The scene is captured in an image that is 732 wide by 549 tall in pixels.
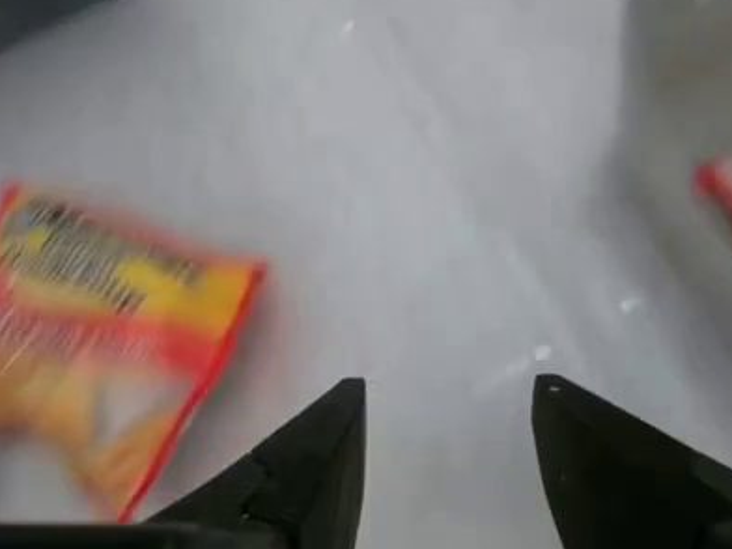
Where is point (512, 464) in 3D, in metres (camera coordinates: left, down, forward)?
(-0.054, 0.070, 0.219)

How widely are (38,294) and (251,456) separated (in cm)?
20.6

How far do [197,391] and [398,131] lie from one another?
0.136m

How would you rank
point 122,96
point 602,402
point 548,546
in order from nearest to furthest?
point 602,402 → point 548,546 → point 122,96

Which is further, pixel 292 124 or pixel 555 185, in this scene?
pixel 292 124

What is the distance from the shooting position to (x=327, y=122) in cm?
27.1

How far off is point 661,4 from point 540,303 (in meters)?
0.108

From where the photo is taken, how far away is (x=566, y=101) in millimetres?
244

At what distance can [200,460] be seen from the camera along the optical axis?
251 mm

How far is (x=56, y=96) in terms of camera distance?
317mm

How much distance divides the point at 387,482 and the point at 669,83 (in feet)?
0.631

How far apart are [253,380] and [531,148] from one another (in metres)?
0.149

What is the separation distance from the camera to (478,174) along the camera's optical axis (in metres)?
0.247

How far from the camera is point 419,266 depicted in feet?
0.805

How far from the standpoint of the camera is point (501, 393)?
22.6 cm

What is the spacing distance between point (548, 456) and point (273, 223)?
193 millimetres

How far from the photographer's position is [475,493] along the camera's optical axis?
8.65 inches

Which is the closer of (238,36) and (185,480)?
(185,480)

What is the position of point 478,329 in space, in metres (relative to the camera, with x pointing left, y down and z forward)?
(-0.044, 0.022, 0.233)

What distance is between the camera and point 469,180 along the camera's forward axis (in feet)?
0.814

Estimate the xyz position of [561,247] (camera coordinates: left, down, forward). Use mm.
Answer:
(-76, -10, 232)

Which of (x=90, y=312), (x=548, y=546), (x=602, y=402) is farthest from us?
(x=90, y=312)

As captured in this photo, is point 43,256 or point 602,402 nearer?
point 602,402
